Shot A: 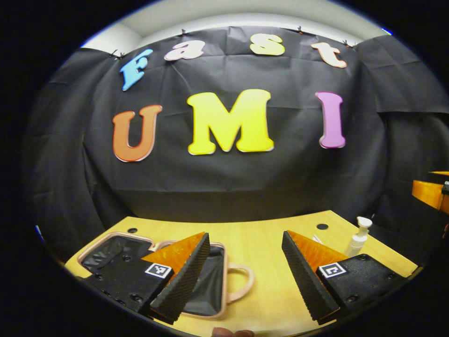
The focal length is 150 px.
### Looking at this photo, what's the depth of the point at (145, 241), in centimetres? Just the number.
37.5

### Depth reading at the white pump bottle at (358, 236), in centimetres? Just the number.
19.6

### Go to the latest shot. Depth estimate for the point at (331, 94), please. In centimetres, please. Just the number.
46.2

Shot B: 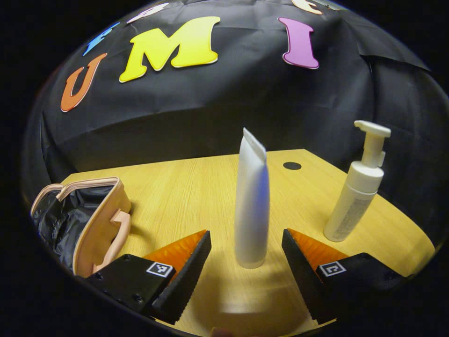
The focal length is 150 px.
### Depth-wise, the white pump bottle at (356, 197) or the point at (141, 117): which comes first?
white pump bottle at (356, 197)

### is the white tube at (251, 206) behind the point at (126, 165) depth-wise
No.

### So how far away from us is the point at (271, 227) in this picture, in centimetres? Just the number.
18.9

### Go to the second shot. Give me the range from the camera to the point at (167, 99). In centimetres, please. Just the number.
37.1

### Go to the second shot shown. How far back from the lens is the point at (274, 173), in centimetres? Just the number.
34.2

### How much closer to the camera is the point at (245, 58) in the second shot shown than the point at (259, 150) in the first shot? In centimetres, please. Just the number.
21.7

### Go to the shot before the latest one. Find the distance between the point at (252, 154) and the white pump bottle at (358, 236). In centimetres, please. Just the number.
46.1

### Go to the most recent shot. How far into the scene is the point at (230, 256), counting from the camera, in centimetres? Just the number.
15.3

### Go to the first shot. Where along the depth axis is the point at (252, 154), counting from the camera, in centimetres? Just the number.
54.5

